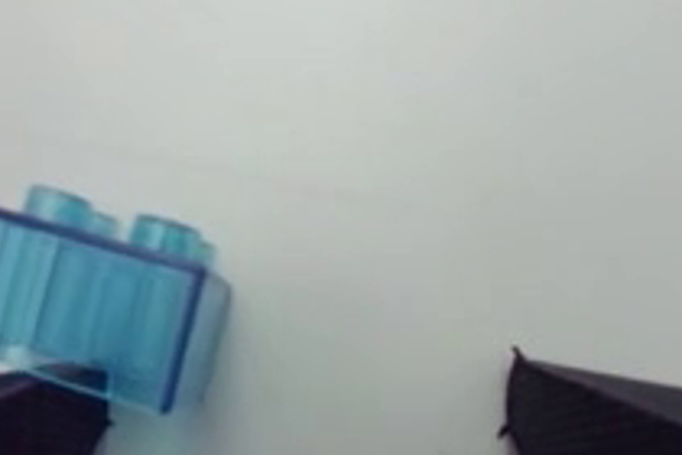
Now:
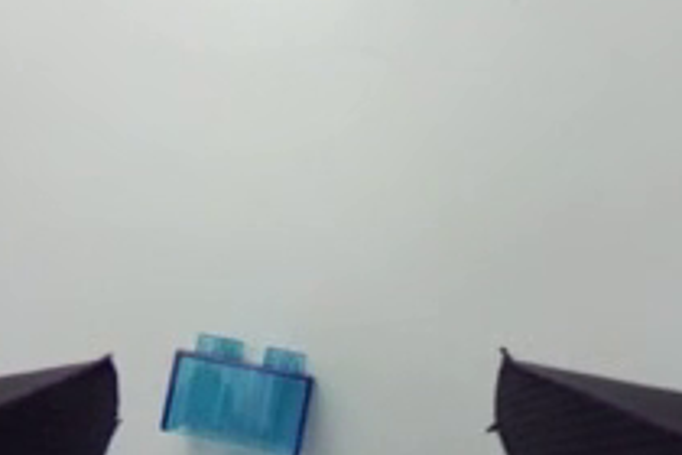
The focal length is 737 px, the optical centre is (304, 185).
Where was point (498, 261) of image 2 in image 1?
[650, 129]
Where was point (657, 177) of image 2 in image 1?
out of view
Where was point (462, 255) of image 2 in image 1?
[603, 107]
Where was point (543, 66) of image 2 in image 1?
out of view
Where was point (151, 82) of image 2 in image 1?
out of view
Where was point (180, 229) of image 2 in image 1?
out of view
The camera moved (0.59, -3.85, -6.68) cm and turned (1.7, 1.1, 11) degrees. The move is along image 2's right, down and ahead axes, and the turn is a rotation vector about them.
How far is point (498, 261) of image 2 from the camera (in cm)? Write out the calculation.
Match in image 1: (650, 129)
Lens distortion: too large to triangulate
Estimated depth ≈ 19.1 cm
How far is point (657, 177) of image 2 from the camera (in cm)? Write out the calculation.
Match in image 1: out of view, so can't triangulate
Estimated depth ≈ 19.5 cm
